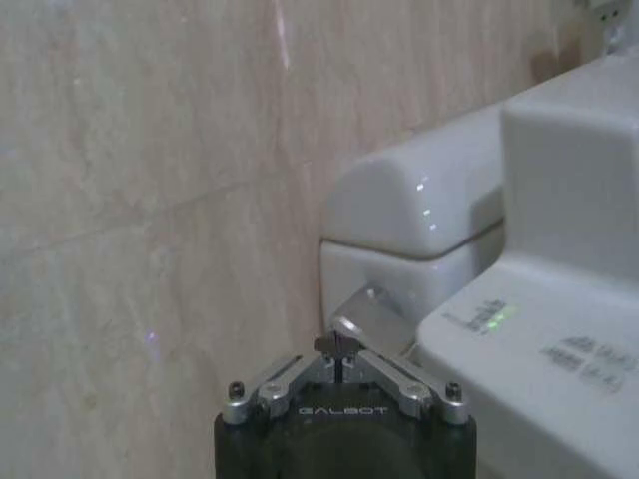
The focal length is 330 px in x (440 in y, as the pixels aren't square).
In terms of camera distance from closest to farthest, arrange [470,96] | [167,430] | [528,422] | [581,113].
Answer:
[528,422] → [581,113] → [167,430] → [470,96]

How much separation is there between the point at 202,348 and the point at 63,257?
11.5 cm

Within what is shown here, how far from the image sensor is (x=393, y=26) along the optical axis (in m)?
0.415

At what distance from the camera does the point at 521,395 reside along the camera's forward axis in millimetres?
157

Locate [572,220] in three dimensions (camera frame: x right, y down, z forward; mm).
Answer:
(160, -12, 205)

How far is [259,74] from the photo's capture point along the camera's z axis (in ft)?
1.037

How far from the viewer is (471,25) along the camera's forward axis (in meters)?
0.494

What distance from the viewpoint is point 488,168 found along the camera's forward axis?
1.079 ft

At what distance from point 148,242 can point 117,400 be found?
0.314ft

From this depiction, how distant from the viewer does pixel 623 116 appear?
181 millimetres

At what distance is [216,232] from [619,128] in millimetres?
283

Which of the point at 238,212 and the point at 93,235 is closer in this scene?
the point at 93,235

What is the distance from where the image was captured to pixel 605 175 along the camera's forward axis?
18.8cm

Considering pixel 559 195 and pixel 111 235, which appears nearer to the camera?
pixel 559 195

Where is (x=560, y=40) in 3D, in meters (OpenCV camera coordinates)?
(0.465, -0.298, 0.626)

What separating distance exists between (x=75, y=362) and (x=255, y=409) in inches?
7.50

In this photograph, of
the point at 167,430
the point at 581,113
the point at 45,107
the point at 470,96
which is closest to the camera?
the point at 581,113

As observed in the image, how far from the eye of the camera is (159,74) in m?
0.269

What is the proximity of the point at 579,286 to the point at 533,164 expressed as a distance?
0.066 metres

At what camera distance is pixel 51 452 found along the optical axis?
0.738ft

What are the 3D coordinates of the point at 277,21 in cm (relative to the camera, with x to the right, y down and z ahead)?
(-4.6, -17.0, 32.9)

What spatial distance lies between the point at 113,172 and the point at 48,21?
0.287ft
